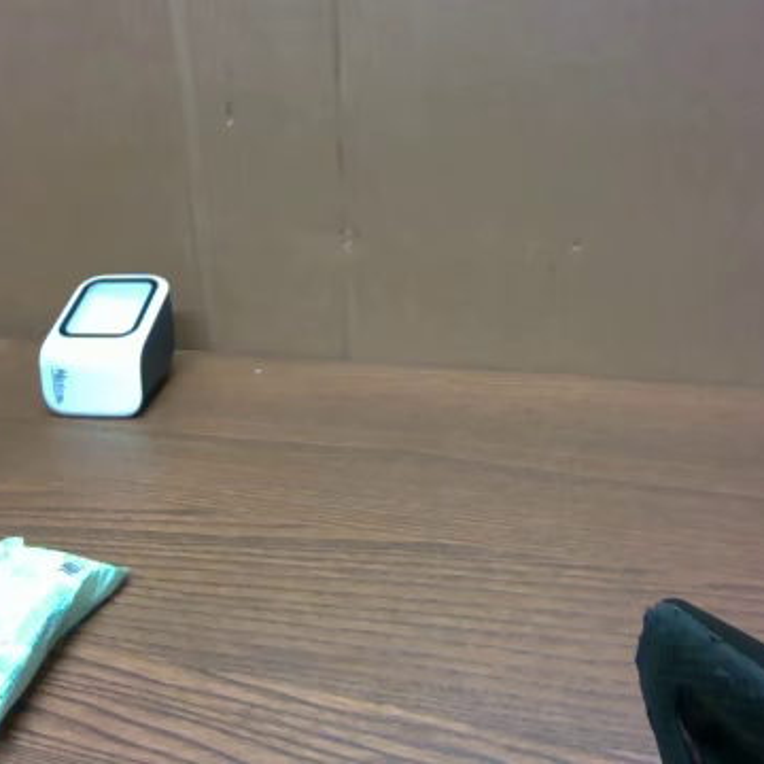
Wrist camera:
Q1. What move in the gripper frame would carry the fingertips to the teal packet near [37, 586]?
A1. left by 140 millimetres, then down by 169 millimetres, then forward by 199 millimetres

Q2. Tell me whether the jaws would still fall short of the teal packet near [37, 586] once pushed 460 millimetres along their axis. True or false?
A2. false

